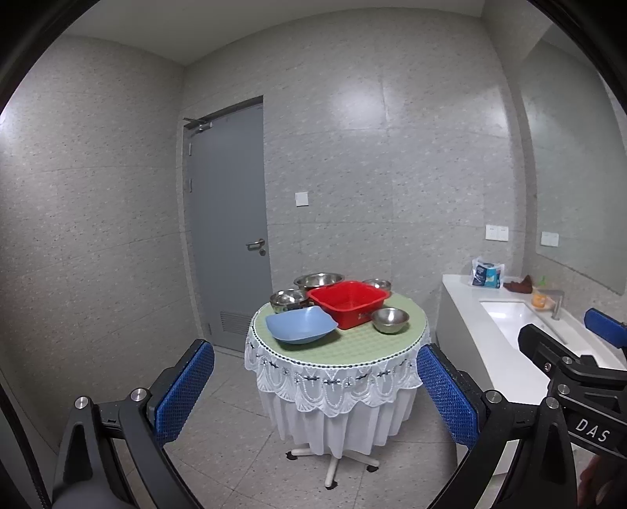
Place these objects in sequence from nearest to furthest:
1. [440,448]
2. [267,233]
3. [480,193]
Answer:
[440,448]
[480,193]
[267,233]

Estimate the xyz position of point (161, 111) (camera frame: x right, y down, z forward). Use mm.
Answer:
(-1353, -1343, 1464)

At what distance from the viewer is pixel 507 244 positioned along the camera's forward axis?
1.227 meters

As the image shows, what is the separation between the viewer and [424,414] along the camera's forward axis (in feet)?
3.803

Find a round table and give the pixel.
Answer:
[352,345]

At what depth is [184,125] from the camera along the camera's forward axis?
66.75 inches

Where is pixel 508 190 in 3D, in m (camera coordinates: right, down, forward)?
(1.253, -0.486, 1.155)

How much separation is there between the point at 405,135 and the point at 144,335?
2.426m

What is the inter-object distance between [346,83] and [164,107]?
156.9cm

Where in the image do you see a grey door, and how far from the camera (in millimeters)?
(229,219), 1790 millimeters

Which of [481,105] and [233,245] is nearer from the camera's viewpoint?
[481,105]

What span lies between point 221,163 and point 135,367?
179.5cm

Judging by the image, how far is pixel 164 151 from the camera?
162.8 cm

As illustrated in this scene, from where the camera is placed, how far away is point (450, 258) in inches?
55.37

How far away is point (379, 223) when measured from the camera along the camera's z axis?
1.496 meters

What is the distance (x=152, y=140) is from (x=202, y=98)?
58.3 cm

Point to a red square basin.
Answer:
[347, 303]

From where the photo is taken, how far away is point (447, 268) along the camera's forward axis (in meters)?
1.422

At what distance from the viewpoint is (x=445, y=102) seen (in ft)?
3.833

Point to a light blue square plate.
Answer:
(300, 325)

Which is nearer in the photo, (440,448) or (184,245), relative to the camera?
(440,448)
